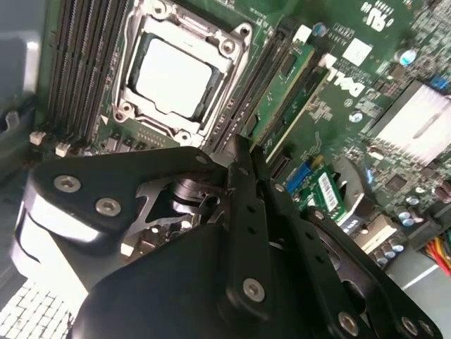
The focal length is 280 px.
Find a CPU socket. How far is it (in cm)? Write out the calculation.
Pixel: (182, 67)
Edge pixels: (161, 133), (194, 14)
Apparent span = sqrt((194 - 161)^2 + (133 - 14)^2) = 123 px
Actual span: about 8.3 cm
Depth = focal length * actual span / apparent span = 280 * 8.3 / 123 = 18.9 cm
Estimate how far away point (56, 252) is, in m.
0.07
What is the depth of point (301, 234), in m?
0.09
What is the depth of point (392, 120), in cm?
17.5
